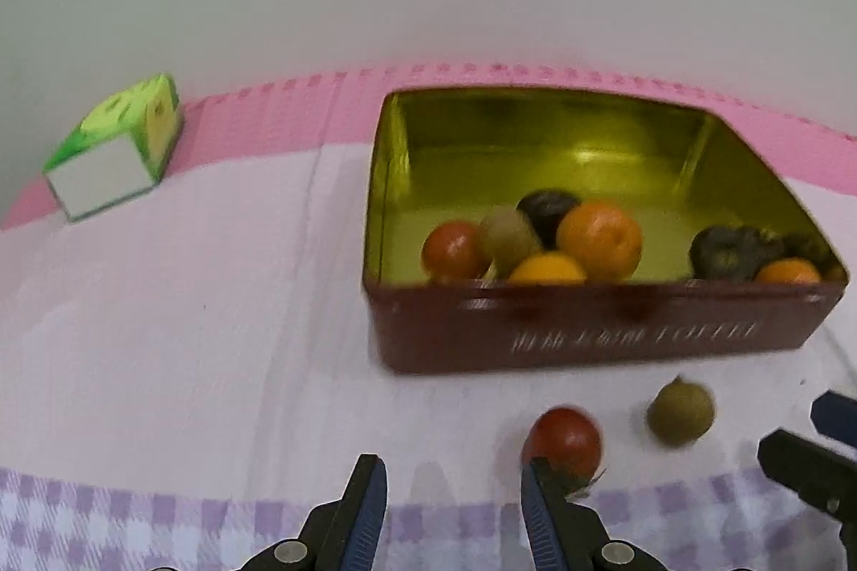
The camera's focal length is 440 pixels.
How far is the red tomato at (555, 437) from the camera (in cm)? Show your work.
Real size ≈ 2.5 cm
Endpoints: (531, 429), (601, 454)
Size in pixels = √((601 − 531)² + (454 − 429)²) = 74 px
Depth = focal length × real size / size in pixels = 440 × 2.5 / 74 = 14.9 cm
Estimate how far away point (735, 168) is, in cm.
23.7
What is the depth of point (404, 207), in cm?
24.7
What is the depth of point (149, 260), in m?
0.228
